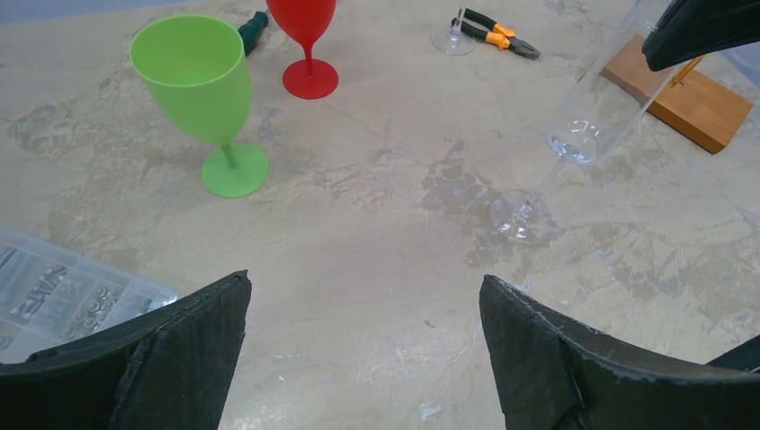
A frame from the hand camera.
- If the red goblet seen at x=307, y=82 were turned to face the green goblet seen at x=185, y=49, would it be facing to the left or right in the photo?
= left
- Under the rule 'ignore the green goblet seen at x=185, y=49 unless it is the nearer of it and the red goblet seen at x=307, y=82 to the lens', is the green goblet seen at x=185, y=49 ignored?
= no
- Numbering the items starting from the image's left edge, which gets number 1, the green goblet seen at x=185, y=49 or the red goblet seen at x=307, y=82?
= the green goblet
